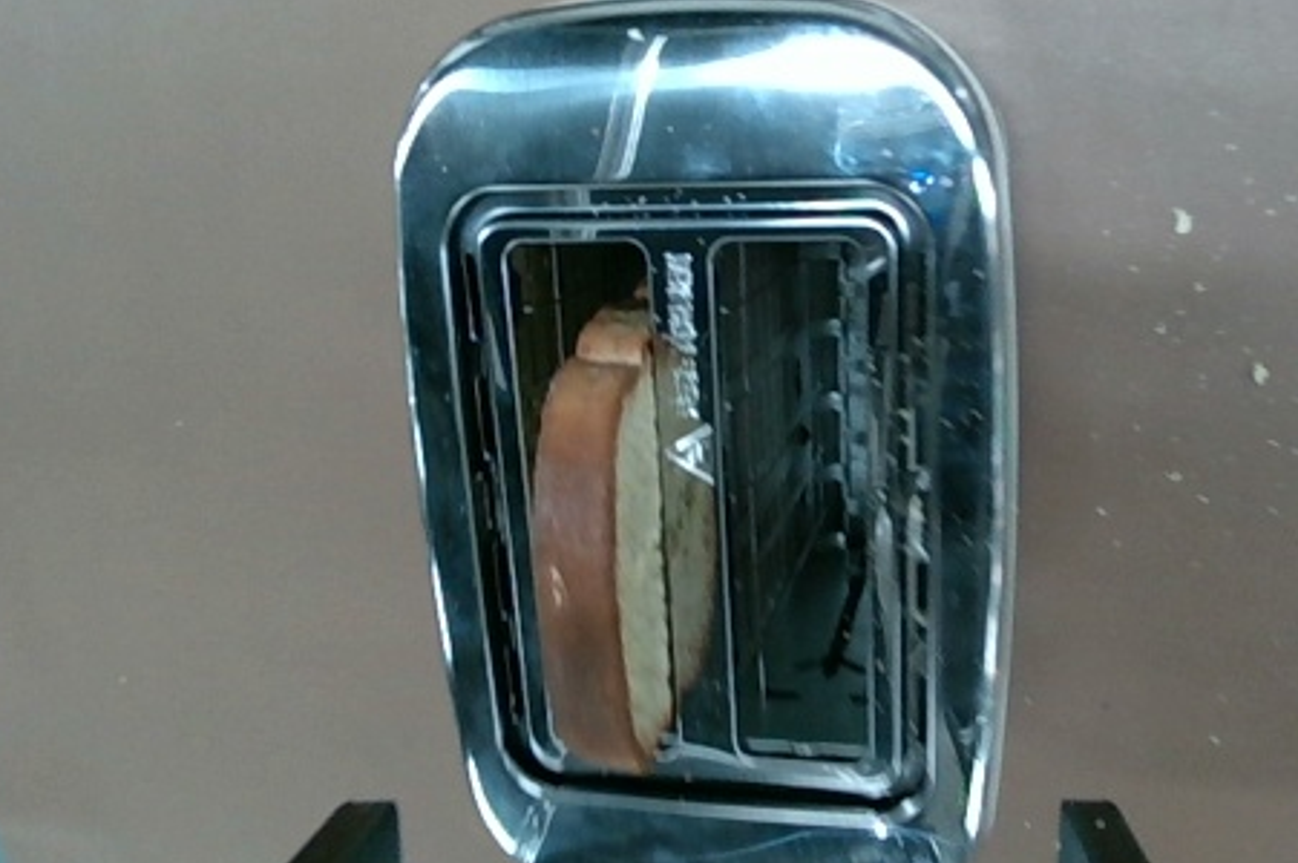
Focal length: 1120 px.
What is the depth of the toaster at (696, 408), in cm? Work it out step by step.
Real size ≈ 15.1 cm
Endpoints: (413, 408), (1014, 408)
Size in the image = 1014 - 413 = 601 px
Depth = focal length × real size / size in the image = 1120 × 15.1 / 601 = 28.1 cm
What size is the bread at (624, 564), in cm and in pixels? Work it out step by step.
Real size ≈ 11.1 cm
Endpoints: (624, 309), (624, 769)
Size in the image = 769 - 309 = 460 px
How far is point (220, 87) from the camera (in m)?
0.463
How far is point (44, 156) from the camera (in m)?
0.485
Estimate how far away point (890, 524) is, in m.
0.274
